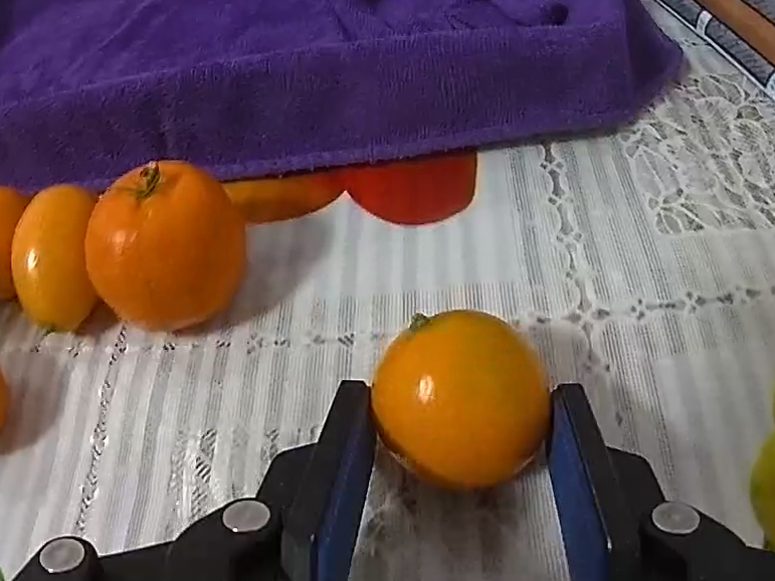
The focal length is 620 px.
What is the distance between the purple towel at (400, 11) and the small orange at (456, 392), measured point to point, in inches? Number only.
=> 6.9
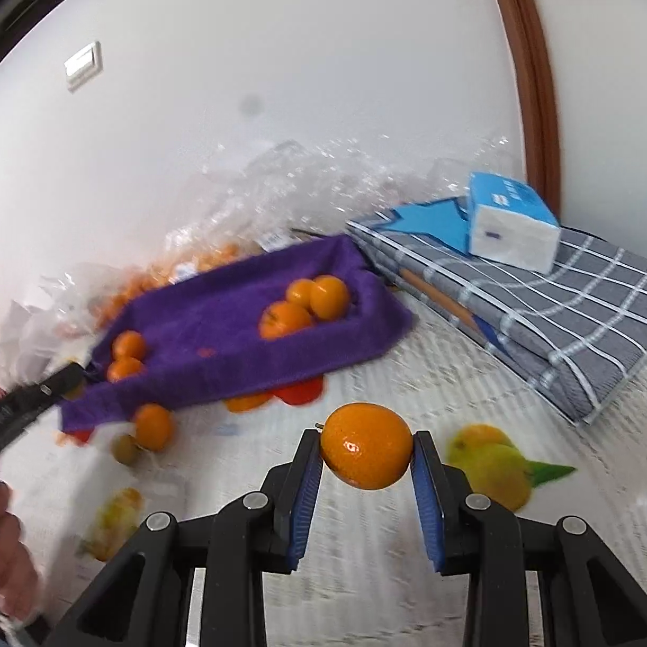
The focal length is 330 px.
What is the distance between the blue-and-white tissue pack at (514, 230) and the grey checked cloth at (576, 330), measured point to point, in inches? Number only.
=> 4.8
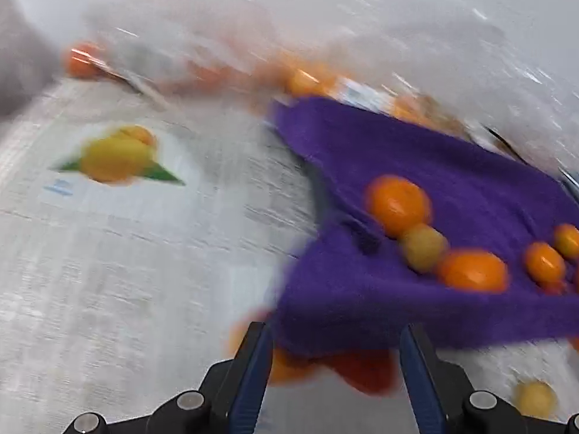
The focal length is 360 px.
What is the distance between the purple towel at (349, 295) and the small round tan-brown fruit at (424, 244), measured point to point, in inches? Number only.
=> 3.1
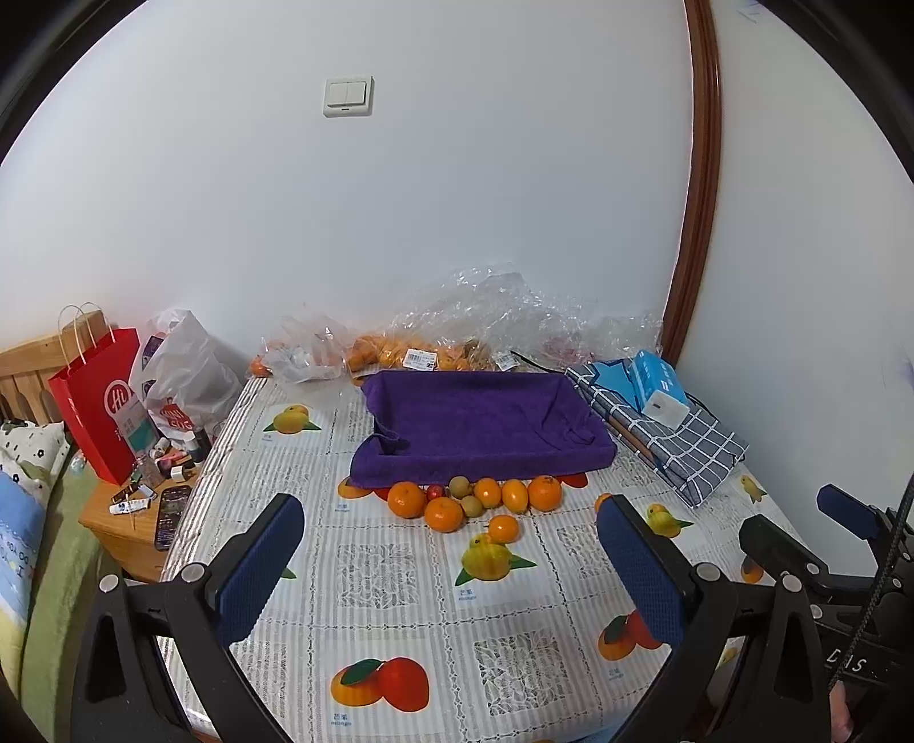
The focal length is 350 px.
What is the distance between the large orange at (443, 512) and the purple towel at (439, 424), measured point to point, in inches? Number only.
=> 7.1
